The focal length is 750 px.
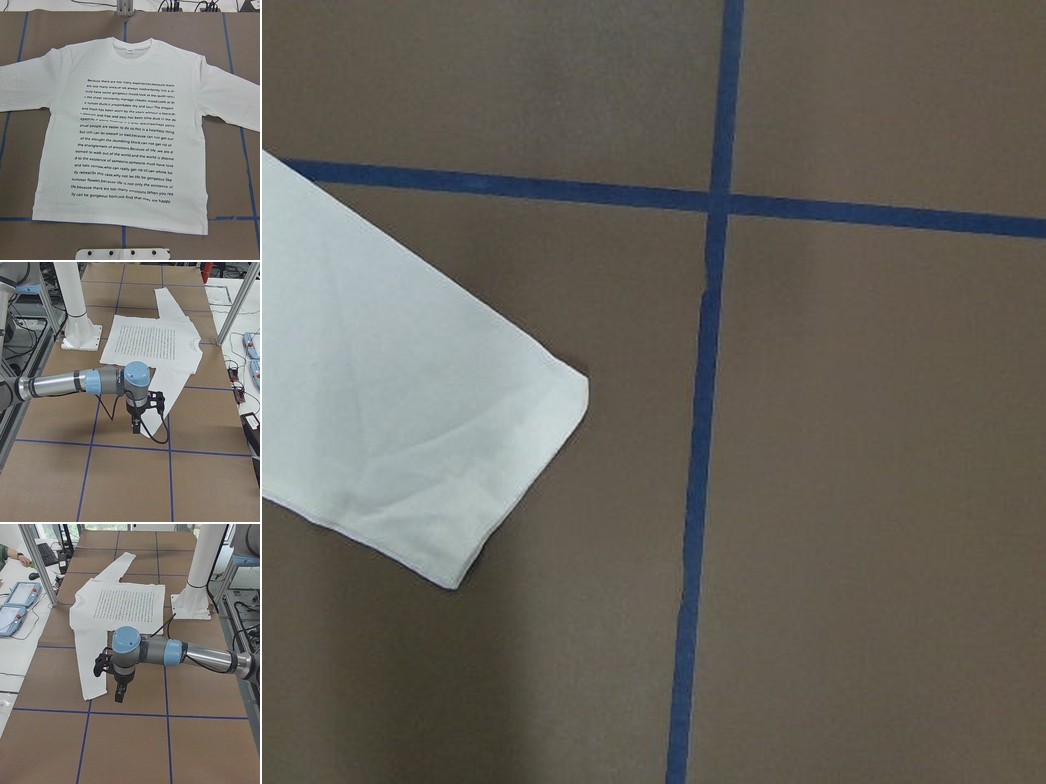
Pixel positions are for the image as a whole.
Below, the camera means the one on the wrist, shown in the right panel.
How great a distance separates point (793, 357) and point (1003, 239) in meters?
0.121

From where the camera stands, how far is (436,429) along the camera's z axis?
0.364 m

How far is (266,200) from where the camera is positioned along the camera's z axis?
35.9cm

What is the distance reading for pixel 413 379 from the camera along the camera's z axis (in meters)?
0.363

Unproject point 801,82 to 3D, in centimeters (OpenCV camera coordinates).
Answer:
(7.3, -15.4, 37.9)

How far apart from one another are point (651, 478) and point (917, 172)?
0.202 metres

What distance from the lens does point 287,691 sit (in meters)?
0.360

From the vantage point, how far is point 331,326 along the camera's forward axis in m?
0.361

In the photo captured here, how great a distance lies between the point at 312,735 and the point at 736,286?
0.302 metres

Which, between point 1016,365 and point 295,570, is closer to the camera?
point 295,570

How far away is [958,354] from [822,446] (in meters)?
0.082

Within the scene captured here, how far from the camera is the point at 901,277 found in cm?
38.3

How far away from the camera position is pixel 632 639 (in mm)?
373

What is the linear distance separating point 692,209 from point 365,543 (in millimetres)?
229

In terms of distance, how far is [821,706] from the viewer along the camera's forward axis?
1.248 feet

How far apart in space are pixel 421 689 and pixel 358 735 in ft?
0.122

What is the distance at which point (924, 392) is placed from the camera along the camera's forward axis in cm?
38.4

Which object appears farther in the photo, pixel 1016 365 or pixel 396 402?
pixel 1016 365

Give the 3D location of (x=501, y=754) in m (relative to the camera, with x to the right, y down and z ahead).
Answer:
(-0.075, 0.178, 0.368)

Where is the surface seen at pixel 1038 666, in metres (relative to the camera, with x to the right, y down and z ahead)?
(0.194, 0.139, 0.389)
